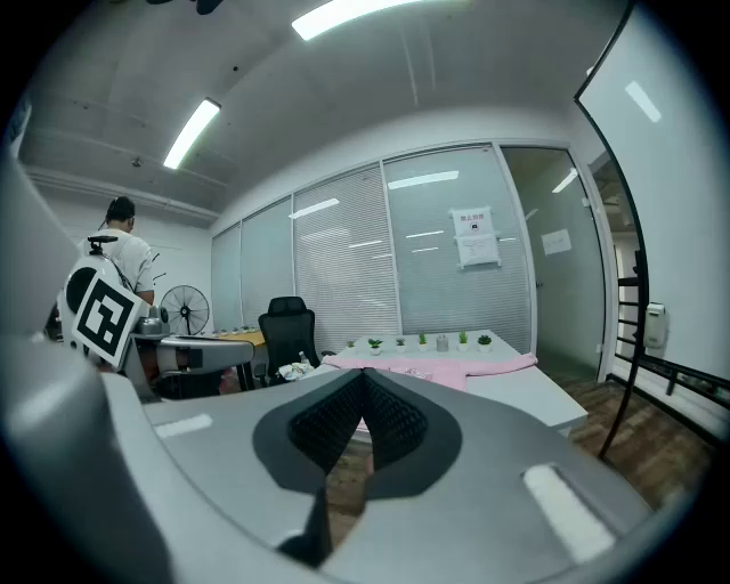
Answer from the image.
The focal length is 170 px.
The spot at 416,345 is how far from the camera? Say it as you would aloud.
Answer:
One hundred six centimetres
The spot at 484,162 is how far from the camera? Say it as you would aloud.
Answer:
One hundred fifteen centimetres
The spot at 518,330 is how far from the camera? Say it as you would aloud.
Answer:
One hundred eight centimetres
